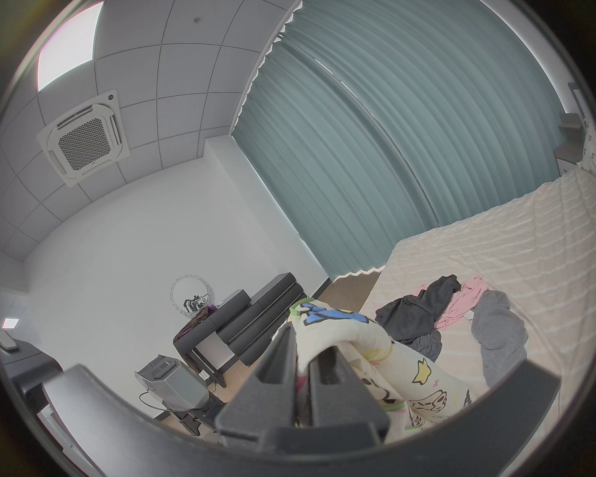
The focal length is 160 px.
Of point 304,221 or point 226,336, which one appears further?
point 304,221

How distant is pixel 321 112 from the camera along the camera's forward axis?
1.31 meters

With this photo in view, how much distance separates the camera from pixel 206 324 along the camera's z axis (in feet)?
4.62

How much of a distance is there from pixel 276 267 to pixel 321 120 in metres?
1.96

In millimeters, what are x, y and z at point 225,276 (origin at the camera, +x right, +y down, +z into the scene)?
(-970, 500, 2006)

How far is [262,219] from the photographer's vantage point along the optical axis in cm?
215.7

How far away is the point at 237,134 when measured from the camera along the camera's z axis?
220.5cm

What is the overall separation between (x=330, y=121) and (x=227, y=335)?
2413 millimetres

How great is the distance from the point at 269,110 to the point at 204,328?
258.3 cm

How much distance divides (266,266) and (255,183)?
1237mm

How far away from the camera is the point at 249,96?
5.511ft

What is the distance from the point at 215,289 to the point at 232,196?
4.359 ft

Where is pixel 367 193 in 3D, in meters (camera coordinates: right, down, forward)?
(0.695, -0.443, 1.483)

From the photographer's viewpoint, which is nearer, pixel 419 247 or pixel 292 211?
pixel 419 247

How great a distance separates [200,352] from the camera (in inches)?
59.74

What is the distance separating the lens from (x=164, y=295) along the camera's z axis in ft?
5.02

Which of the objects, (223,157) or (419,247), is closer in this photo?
(419,247)

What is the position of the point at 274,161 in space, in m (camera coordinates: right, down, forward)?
(-0.307, -1.036, 2.016)

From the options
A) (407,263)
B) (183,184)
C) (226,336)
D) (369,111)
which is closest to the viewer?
(407,263)

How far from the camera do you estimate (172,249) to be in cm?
174.0

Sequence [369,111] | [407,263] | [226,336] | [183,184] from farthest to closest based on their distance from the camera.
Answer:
[183,184]
[226,336]
[369,111]
[407,263]

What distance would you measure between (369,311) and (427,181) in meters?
1.13

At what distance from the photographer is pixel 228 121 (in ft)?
6.57
